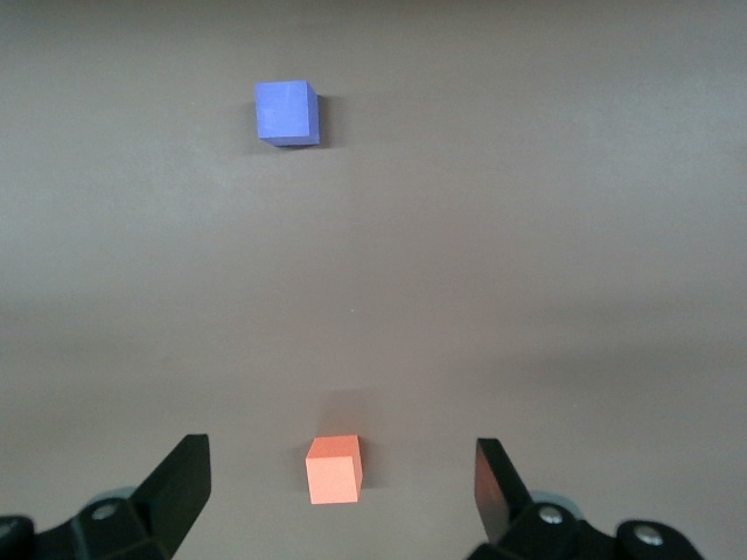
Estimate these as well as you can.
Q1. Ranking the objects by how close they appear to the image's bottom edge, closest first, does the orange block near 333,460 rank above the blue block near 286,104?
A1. Yes.

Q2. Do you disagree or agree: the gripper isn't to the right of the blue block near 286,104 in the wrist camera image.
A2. Disagree.

